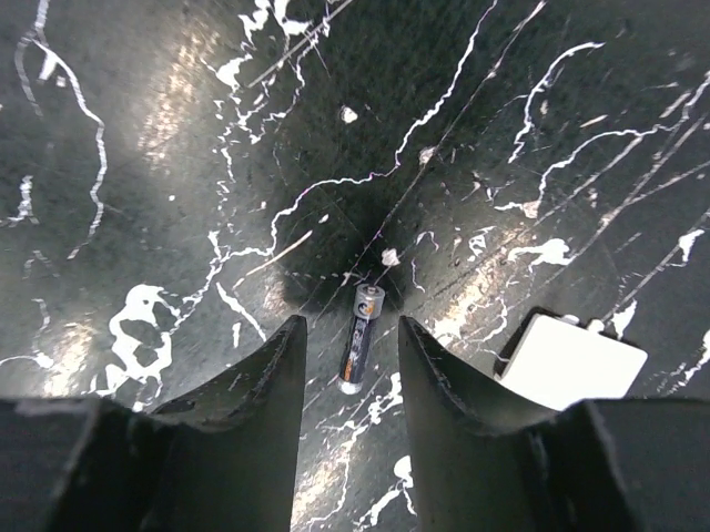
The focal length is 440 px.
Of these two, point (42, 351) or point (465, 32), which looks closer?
point (465, 32)

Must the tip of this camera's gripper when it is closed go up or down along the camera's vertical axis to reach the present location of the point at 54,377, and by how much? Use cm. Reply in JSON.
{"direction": "down", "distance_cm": 2.3}

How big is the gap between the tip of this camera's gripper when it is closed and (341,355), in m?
0.023

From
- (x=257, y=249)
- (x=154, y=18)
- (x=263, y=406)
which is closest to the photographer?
(x=263, y=406)

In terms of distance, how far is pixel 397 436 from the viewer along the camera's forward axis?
18.4 centimetres

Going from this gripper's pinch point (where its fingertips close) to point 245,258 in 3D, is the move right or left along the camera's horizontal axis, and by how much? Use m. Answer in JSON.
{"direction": "left", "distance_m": 0.038}

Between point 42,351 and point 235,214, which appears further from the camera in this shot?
point 42,351

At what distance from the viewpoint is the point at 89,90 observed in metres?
0.128

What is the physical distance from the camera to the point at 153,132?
133mm

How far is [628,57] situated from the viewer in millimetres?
125

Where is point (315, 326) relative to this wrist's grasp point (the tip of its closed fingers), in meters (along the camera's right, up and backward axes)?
(-0.014, -0.001, -0.013)

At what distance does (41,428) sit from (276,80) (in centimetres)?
11.7

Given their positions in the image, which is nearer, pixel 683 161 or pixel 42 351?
pixel 683 161

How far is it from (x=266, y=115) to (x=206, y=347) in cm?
8.9

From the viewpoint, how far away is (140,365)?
6.66 inches

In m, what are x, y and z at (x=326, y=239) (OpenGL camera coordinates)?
(-0.011, 0.010, -0.148)

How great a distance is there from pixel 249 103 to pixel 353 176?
3.8cm

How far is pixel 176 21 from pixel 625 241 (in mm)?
157

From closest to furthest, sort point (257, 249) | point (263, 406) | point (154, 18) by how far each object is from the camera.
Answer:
point (263, 406) < point (154, 18) < point (257, 249)

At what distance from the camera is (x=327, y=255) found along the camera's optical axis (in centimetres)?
15.0

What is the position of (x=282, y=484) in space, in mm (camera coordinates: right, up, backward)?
(-17, -48, -97)

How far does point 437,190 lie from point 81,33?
114mm

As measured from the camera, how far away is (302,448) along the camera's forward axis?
18.7 cm

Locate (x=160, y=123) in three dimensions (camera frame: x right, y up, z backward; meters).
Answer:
(-0.061, 0.045, -0.132)

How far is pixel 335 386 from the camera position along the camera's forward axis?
0.569 feet

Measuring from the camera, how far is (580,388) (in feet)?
0.559

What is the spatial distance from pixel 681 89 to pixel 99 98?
0.175 metres
